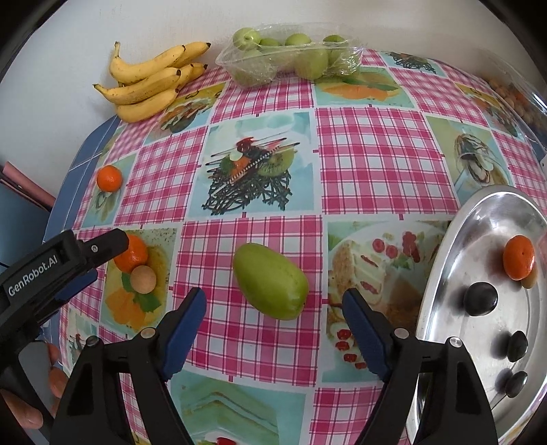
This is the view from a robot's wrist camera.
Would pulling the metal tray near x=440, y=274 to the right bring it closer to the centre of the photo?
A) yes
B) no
B)
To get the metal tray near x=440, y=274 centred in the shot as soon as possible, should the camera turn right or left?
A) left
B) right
B)
